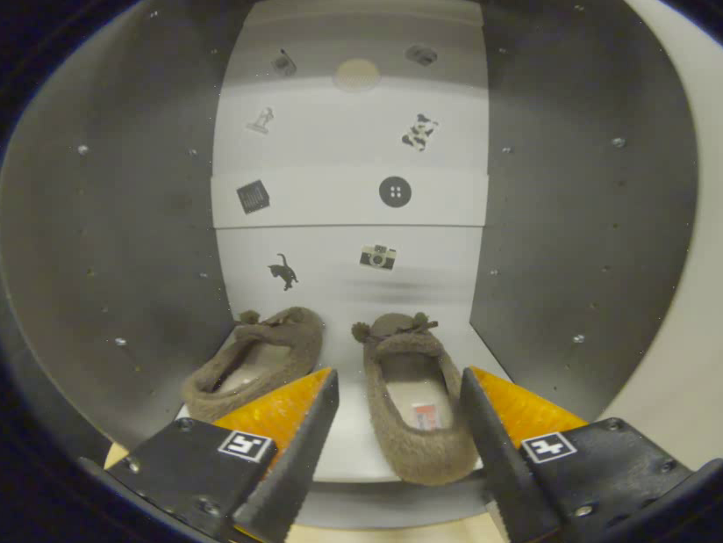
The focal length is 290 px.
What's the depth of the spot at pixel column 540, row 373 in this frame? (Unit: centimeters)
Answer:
Somewhere near 21.4 cm.
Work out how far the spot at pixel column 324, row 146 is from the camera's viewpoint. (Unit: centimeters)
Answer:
The camera is 31.9 cm from the spot at pixel column 324, row 146.
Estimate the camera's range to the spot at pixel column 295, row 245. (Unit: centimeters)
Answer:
Its depth is about 36.5 cm.
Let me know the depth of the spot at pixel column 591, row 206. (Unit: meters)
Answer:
I'd estimate 0.153 m.
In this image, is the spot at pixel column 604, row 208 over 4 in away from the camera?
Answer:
Yep.
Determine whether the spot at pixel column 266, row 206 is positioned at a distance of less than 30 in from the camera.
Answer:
Yep.
